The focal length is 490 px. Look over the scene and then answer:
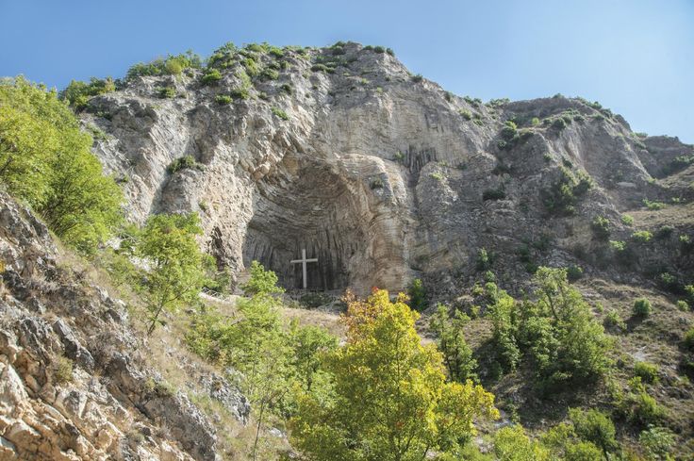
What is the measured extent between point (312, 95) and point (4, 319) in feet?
139

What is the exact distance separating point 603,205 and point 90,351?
40650 millimetres

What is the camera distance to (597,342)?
2522cm

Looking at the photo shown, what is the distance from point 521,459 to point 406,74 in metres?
47.1

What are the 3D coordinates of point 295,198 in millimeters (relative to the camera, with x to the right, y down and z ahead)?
(-4345, -2711, 41250)

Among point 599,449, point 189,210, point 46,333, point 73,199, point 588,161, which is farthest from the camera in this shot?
point 588,161

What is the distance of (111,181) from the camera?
55.5 ft

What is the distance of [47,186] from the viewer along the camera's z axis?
1383cm

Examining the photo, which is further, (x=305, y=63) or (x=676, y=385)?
(x=305, y=63)

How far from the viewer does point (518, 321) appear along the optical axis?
2909 centimetres

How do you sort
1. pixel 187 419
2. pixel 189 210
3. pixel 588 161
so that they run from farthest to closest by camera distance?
pixel 588 161, pixel 189 210, pixel 187 419

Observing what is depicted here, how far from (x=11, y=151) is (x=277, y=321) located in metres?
8.63

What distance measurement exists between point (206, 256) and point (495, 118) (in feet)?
146

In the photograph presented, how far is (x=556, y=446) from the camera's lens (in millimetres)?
19250

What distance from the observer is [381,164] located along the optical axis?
43.2 meters

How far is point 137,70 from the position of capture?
4950cm

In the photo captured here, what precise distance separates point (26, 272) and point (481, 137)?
1824 inches

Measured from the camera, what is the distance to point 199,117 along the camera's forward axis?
3794cm

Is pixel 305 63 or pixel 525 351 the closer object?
pixel 525 351

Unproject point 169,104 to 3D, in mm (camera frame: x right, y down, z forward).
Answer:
(-13606, -9672, 37344)

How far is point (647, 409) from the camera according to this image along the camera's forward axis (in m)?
21.2

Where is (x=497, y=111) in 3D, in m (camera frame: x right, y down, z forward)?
(18.33, -14.48, 59.47)

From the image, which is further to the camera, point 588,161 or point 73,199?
point 588,161
